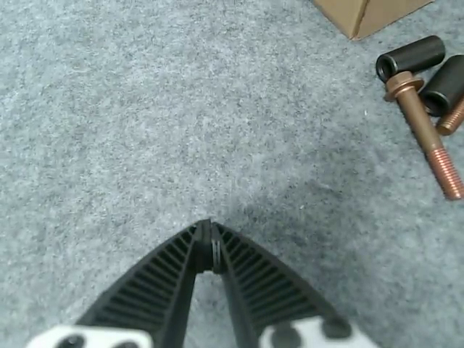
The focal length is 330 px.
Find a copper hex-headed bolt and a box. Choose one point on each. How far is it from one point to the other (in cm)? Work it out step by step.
Copper hex-headed bolt: pixel (403, 86), depth ≈ 18.3 cm
Box: pixel (358, 18), depth ≈ 20.0 cm
Difference in the image plane ≈ 5.0 cm
Depth difference = 20.0 - 18.3 = 1.7 cm
Total distance = √(difference in the image plane² + depth difference²) = √(5.0² + 1.7²) = 5.3 cm
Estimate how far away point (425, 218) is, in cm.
16.8
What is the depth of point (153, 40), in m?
0.230
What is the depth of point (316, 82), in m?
0.206
